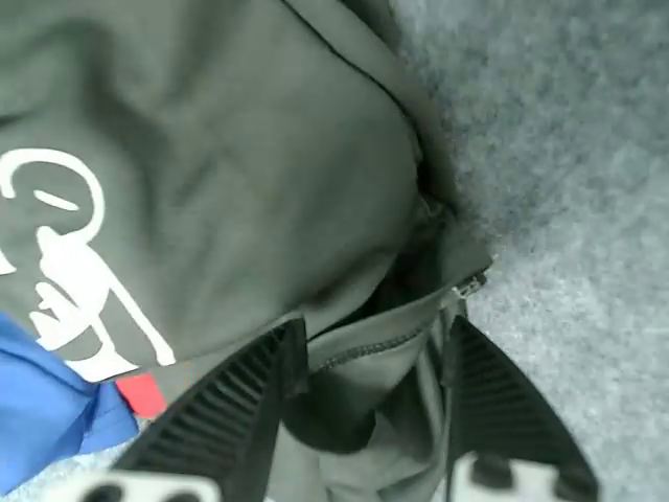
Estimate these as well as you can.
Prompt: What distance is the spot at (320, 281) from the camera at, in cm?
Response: 13.2 centimetres.

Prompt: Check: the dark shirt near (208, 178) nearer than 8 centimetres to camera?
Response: No.

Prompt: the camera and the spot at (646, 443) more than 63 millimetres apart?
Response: Yes.

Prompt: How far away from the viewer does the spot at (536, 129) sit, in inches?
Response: 5.4 inches.

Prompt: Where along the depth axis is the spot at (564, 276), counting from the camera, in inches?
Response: 5.6 inches.

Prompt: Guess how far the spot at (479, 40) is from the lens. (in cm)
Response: 13.7 centimetres.

